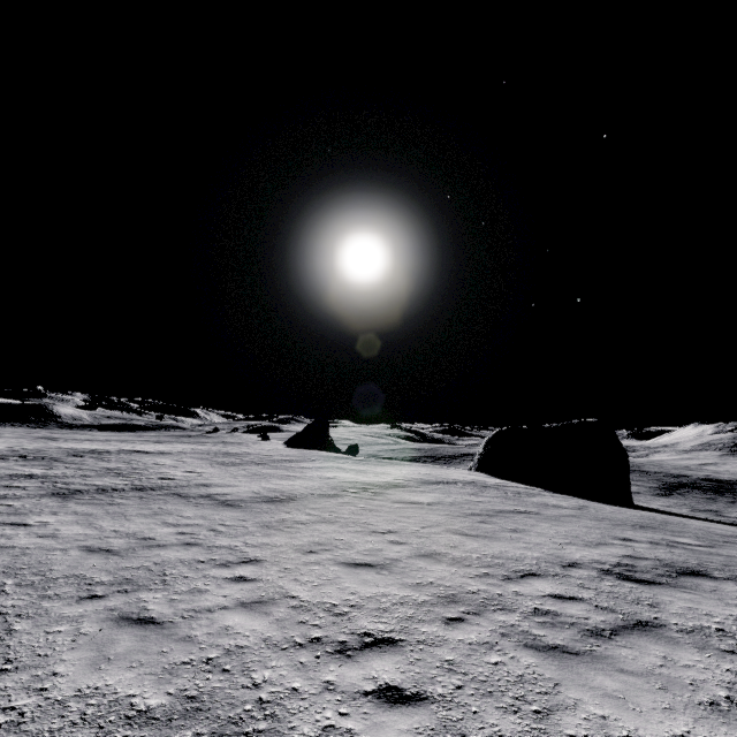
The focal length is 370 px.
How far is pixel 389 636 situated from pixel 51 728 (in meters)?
3.64

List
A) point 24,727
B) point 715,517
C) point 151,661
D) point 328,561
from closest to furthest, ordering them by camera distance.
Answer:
point 24,727
point 151,661
point 328,561
point 715,517

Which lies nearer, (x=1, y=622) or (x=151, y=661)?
(x=151, y=661)

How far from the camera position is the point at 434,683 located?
4.10 m

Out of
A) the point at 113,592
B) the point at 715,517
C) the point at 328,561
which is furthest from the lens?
the point at 715,517

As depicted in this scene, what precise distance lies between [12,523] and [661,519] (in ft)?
71.3

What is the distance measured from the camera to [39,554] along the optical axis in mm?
8031

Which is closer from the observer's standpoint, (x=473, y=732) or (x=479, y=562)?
(x=473, y=732)

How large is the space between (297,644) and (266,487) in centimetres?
1425

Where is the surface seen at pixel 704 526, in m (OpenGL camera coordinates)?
(12.38, -5.84, -13.59)

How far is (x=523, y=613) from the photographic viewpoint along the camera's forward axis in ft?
19.3

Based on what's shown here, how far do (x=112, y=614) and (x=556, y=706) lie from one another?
19.7 ft

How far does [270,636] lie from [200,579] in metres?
2.63

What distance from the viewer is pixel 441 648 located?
479cm

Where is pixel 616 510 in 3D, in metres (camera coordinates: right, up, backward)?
(10.51, -6.02, -15.61)

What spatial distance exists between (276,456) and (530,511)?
1063 inches

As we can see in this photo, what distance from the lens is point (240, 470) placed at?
25.0 meters

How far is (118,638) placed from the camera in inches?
191

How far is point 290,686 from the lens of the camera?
399cm

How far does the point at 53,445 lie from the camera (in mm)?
39344

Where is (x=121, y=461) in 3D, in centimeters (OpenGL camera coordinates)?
(-1880, -706, -2805)

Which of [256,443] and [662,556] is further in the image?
[256,443]

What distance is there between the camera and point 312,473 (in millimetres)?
24188
